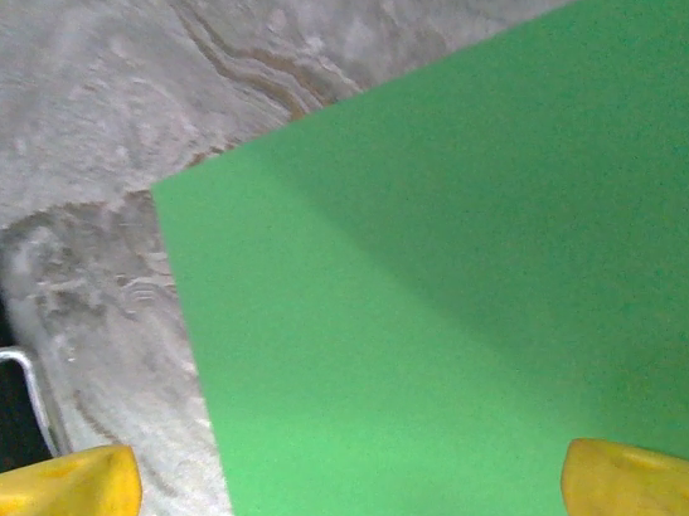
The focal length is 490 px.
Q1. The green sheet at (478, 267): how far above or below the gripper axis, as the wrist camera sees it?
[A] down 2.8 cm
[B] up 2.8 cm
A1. B

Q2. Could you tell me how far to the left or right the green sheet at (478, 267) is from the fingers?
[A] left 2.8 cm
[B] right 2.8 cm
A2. B

